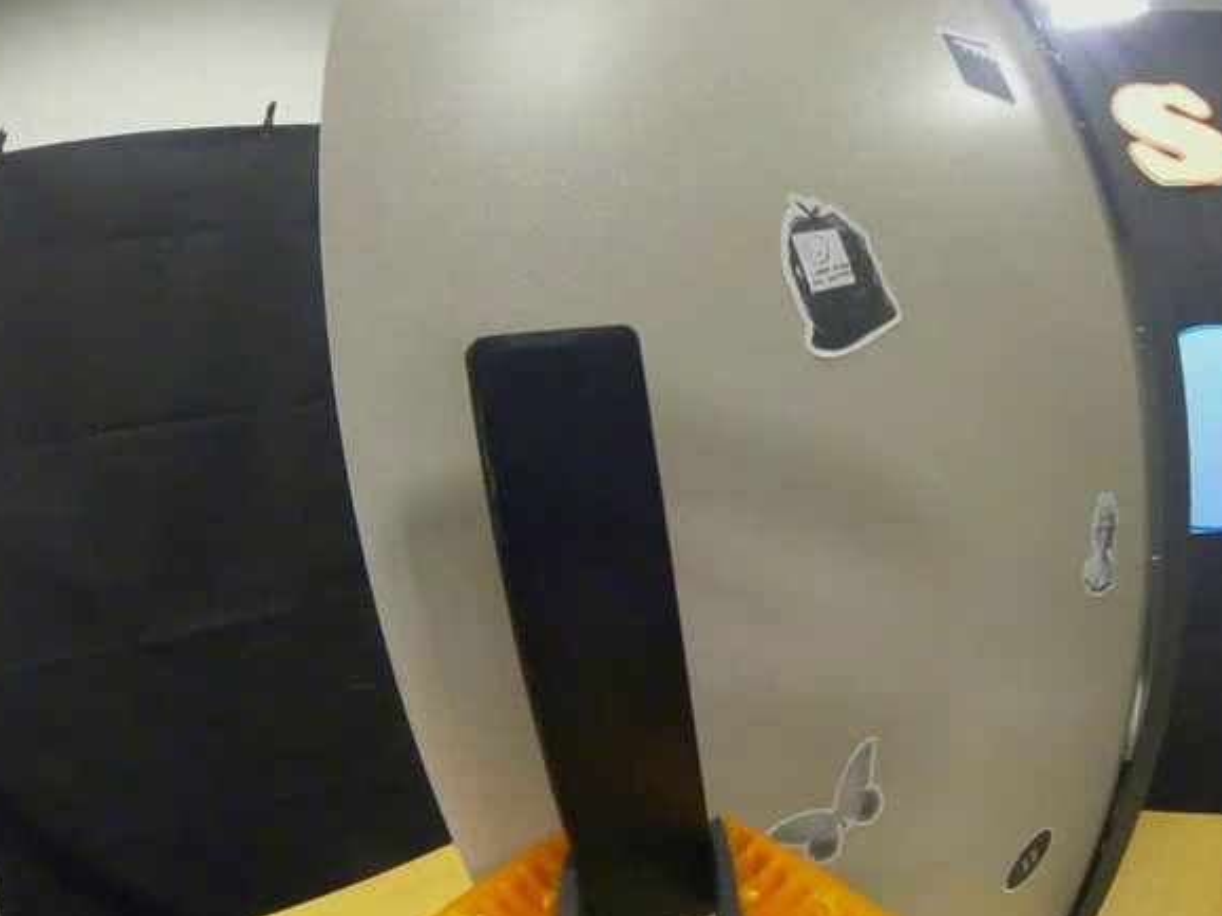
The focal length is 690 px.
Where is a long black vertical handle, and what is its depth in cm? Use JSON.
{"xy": [556, 383], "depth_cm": 11.4}
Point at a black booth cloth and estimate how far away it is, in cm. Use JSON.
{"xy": [106, 636], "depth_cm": 75.3}
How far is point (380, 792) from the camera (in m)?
1.000
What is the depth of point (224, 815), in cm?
84.3
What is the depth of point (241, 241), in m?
0.851
